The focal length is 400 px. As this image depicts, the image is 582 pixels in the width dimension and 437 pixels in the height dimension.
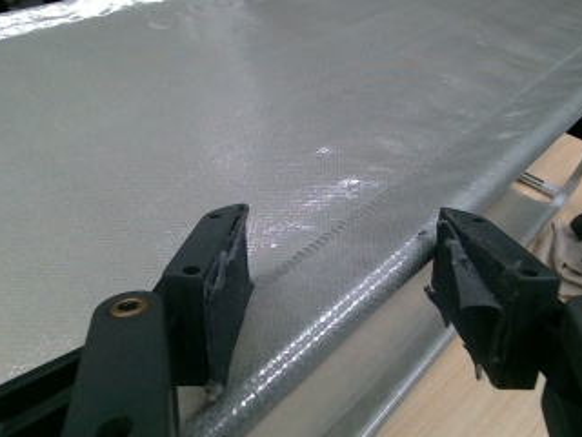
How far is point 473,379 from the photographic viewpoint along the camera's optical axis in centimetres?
26.6

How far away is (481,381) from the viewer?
0.264 metres

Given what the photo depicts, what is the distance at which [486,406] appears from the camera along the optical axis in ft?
0.828

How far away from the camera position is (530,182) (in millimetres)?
400

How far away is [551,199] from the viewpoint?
1.259 feet

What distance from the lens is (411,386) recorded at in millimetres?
262

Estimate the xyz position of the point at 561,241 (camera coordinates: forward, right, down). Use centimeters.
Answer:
(33.8, 24.1, 2.0)

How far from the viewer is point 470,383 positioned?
0.264 m

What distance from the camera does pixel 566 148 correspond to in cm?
45.1

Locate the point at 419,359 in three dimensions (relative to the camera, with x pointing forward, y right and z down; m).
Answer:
(0.277, 0.092, 0.101)

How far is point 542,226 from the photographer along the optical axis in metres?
0.358
